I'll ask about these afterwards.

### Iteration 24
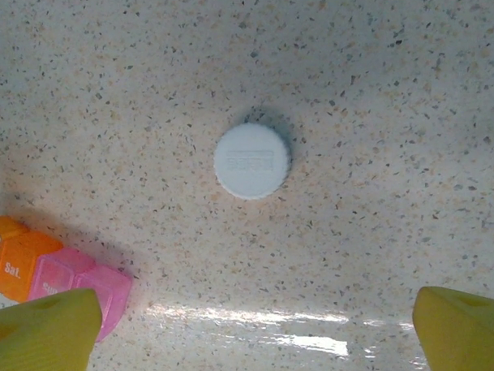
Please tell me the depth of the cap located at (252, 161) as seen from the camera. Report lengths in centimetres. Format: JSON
{"estimate_cm": 18.0}
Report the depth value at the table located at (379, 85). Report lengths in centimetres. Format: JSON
{"estimate_cm": 16.3}

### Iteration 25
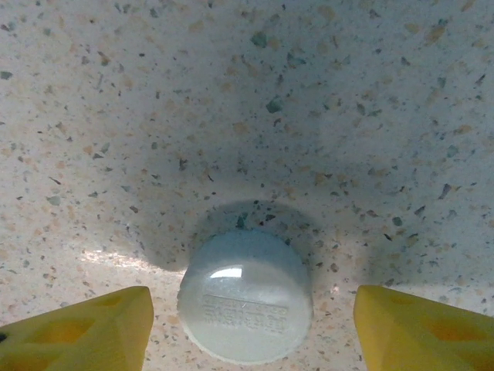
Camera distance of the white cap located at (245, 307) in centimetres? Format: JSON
{"estimate_cm": 8.5}
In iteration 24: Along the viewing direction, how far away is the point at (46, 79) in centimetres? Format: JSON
{"estimate_cm": 21.0}
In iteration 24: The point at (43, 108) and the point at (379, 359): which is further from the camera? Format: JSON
{"estimate": "point at (43, 108)"}
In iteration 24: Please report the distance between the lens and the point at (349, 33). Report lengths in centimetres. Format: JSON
{"estimate_cm": 16.3}
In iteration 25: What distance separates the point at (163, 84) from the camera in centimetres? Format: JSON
{"estimate_cm": 8.4}
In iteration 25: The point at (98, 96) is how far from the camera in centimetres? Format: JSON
{"estimate_cm": 8.6}
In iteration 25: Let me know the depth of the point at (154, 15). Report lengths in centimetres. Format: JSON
{"estimate_cm": 7.8}
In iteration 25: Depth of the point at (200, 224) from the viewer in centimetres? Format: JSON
{"estimate_cm": 9.7}
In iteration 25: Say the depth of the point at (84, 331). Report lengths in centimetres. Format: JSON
{"estimate_cm": 6.6}
